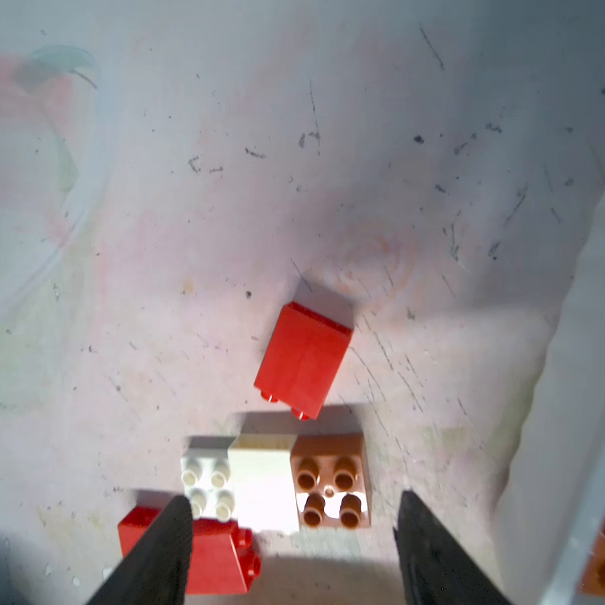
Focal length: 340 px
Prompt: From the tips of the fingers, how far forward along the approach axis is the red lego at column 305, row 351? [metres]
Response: Approximately 0.062 metres.

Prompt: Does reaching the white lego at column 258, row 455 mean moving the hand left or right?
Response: For the white lego at column 258, row 455, it's left.

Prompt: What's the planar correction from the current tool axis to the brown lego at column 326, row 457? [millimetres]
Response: It's 18 millimetres to the right and 30 millimetres down in the gripper's frame.

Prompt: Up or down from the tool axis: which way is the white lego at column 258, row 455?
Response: In the gripper frame, pointing straight at the white lego at column 258, row 455 requires the gripper to move down.

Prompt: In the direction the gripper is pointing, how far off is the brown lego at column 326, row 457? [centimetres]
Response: 4.4 centimetres from the fingertips.

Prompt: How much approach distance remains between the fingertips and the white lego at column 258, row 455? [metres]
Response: Still 0.053 metres.

